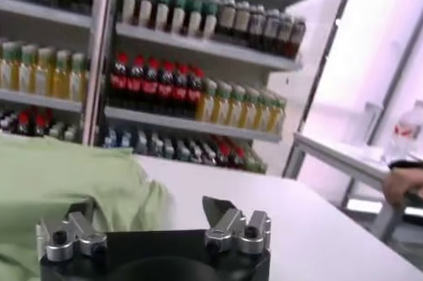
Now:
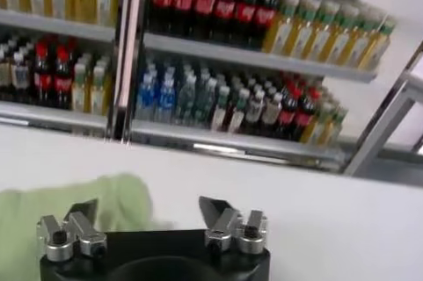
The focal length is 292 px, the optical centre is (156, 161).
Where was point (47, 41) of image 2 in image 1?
[28, 112]
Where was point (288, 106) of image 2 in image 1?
[221, 161]
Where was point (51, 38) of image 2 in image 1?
[31, 110]
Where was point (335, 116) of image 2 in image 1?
[259, 168]
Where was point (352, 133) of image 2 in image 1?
hidden
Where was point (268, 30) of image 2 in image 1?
[198, 105]
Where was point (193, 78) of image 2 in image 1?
[145, 140]
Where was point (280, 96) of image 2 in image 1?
[213, 153]
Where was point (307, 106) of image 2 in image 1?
[236, 161]
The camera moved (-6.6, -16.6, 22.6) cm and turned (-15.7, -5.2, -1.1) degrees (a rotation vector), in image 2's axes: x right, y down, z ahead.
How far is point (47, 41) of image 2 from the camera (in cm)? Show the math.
Match in image 1: (28, 112)
Lens distortion: small
Corrected for the turn = (28, 112) rotated by (15.7, 5.2, 1.1) degrees = (51, 25)
Shift in y = 25 - 41 = -16 px
Pixels from centre = 25 - 161 = -136 px
Depth = (focal length * move down - pixels from centre * move ahead) / shift = (292 * (-16.6) - (-136) * 22.6) / (-16) = (-4847.2 - (-3073.6)) / (-16) = -1773.6 / (-16) = 110.8 cm
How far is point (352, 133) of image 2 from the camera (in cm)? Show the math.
Match in image 1: hidden, so can't triangulate
Depth by eye: about 126.1 cm
